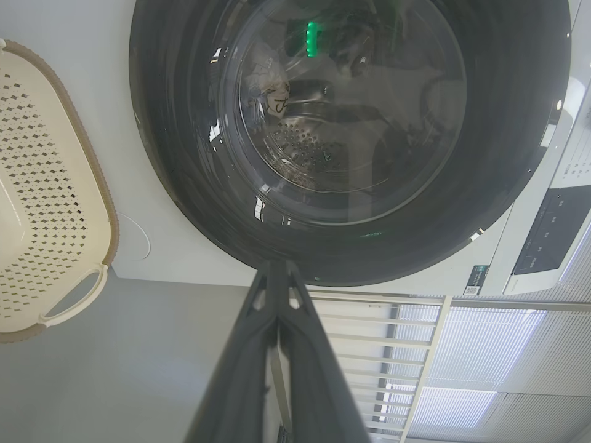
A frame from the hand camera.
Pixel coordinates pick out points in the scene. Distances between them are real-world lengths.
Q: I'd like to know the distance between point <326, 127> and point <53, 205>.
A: 15.7 inches
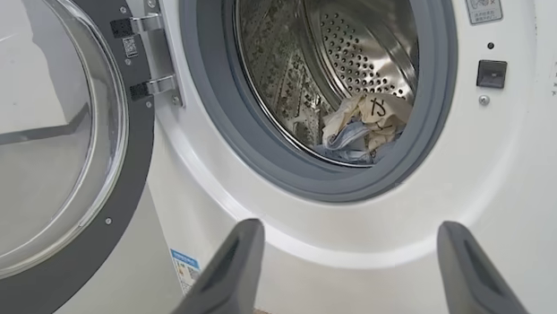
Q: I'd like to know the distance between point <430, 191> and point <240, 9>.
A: 12.3 inches
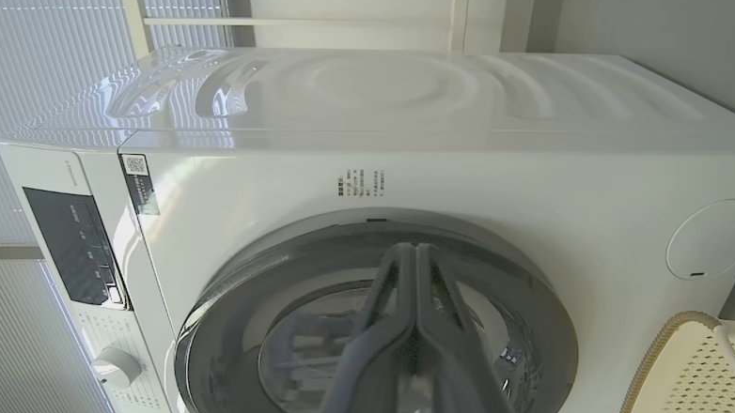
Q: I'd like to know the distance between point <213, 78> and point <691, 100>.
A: 23.2 inches
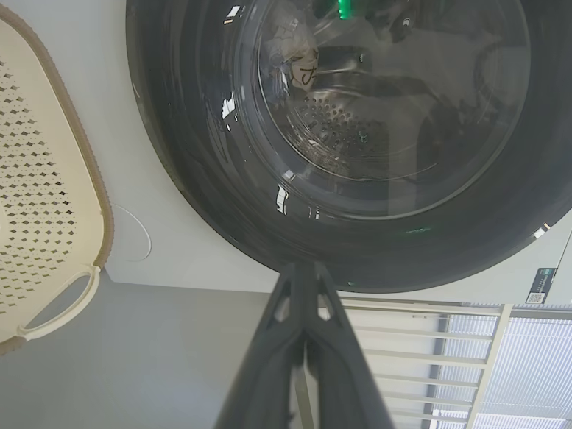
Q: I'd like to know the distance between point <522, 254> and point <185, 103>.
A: 17.5 inches
